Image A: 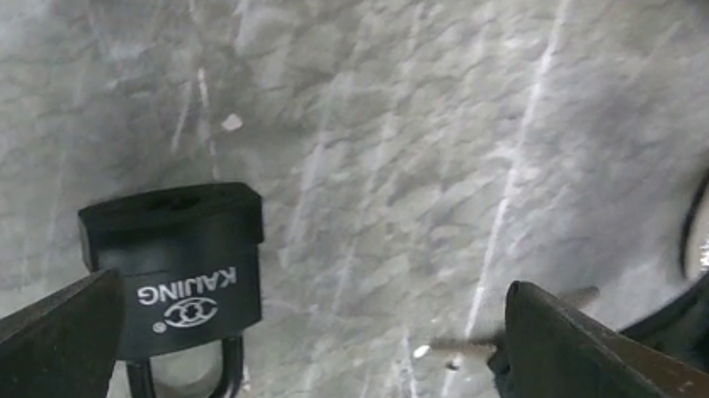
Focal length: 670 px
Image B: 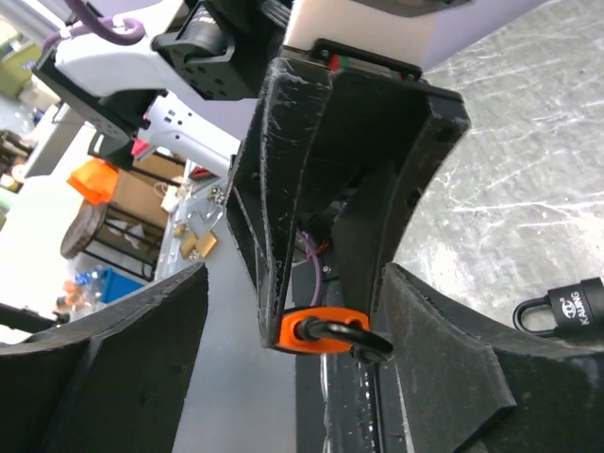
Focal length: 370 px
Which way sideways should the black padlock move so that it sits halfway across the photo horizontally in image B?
Left.
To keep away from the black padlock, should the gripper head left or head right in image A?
Right.
